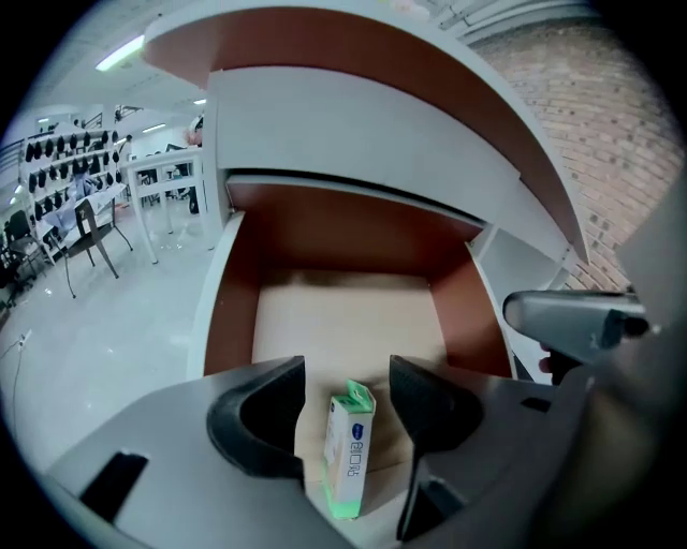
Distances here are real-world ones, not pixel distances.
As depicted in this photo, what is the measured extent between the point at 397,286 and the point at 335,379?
0.568ft

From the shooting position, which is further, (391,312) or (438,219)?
(391,312)

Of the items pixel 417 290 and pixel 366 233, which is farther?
pixel 417 290

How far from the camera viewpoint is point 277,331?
20.4cm

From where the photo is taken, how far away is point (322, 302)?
233mm

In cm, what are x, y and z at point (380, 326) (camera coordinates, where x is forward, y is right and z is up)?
(23.2, 5.1, -7.6)

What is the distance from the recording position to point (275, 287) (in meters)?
0.230

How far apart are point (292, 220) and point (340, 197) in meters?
0.059

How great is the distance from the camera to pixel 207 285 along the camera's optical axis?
108mm

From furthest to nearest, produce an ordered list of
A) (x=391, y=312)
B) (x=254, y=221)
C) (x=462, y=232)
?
(x=391, y=312) → (x=462, y=232) → (x=254, y=221)

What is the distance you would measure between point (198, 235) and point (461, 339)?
2.098m

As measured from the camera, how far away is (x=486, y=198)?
14.1 centimetres

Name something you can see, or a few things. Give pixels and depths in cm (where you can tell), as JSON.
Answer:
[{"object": "small white-and-green box", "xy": [350, 449]}, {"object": "open wooden drawer", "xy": [354, 231], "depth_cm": 18.9}]

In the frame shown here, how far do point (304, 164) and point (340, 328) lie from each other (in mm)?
198

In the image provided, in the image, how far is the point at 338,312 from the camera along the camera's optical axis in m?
0.231

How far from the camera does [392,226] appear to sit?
0.605ft

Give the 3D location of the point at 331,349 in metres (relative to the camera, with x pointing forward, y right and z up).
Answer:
(0.206, -0.020, -0.099)

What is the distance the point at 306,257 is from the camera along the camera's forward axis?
22.9 centimetres
